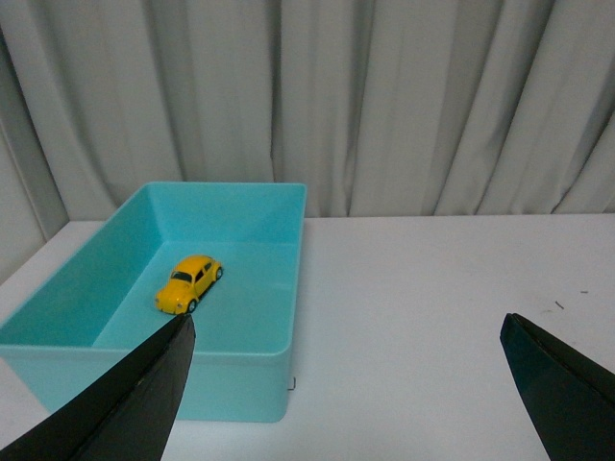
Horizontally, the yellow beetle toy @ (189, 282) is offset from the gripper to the left.
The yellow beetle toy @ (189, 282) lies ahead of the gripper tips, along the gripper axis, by 28.7cm.
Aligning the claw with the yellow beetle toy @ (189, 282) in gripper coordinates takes 14.7cm to the left and 20.5cm down.
